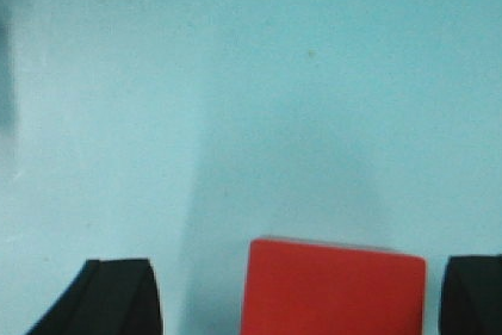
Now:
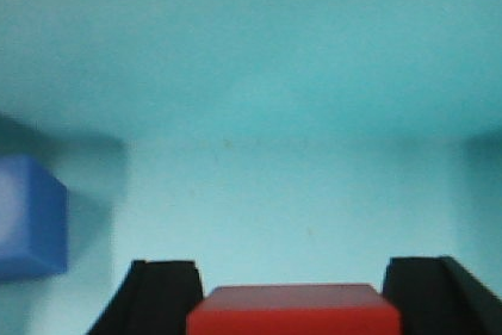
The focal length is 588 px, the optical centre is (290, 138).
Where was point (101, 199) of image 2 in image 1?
out of view
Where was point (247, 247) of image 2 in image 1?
[215, 79]
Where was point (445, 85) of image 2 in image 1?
out of view
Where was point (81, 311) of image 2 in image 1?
out of view
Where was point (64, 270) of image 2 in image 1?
out of view
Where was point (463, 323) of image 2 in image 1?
on the gripper
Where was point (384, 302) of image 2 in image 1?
on the gripper
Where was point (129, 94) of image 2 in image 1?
out of view
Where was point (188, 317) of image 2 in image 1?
on the gripper
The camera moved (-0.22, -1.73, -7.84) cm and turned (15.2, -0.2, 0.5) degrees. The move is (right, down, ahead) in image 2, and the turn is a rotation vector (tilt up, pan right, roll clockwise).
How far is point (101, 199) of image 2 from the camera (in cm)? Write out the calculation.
Match in image 1: out of view, so can't triangulate
Depth ~ 24.2 cm
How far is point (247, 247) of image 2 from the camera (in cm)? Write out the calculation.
Match in image 1: (215, 79)
Lens distortion: small
Without the rotation = (215, 79) rotated by (-15.2, 0.2, -0.5) degrees = (217, 237)
Disparity in x = 217 - 247 = -30 px
Pixels from centre = 217 - 290 = -73 px
Depth = (focal length * move right - pixels from centre * move ahead) / disparity = (588 * (-0.22) - (-73) * (-7.84)) / (-30) = (-129.36 - 572.32) / (-30) = -701.68 / (-30) = 23.4 cm
